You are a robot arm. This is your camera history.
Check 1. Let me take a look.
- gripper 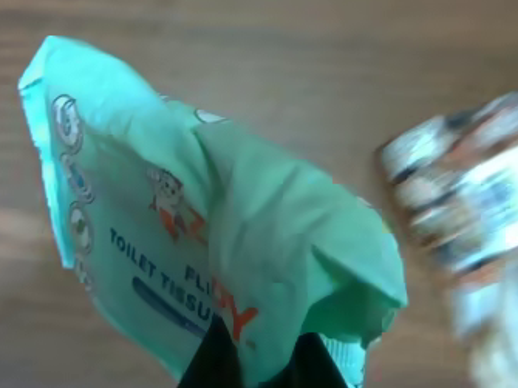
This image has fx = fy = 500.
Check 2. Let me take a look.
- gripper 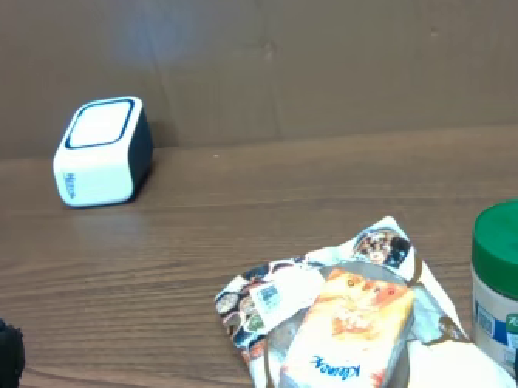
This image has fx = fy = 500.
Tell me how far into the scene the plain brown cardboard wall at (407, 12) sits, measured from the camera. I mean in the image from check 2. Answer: 531 millimetres
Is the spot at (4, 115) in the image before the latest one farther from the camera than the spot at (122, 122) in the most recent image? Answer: No
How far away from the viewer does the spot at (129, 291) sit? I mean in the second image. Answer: 429 millimetres
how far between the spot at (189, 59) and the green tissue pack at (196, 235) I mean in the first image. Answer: 146 millimetres
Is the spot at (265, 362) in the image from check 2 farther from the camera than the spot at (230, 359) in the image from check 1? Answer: Yes
